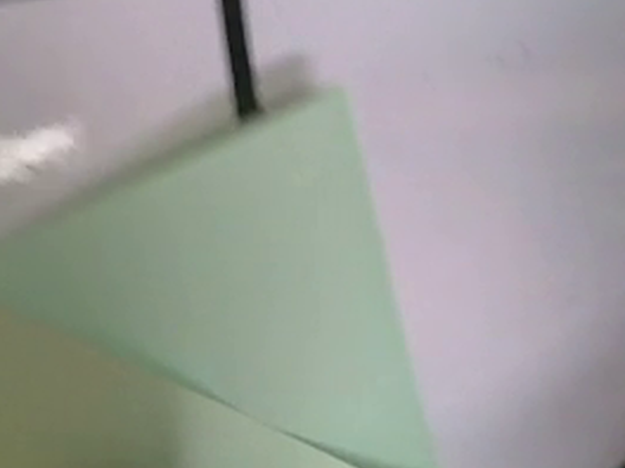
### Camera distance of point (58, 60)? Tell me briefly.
Maybe 8.8 centimeters.

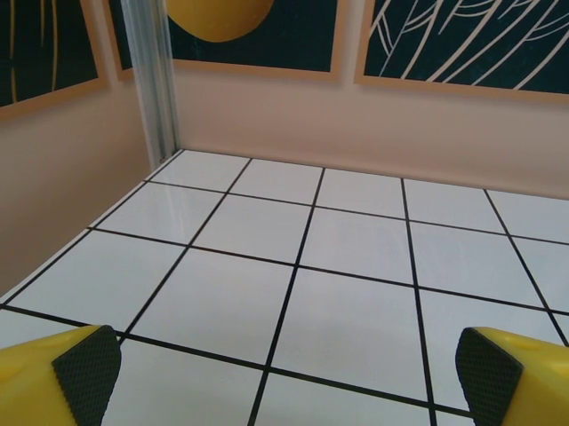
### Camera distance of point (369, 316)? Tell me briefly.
Maybe 26.0 centimeters.

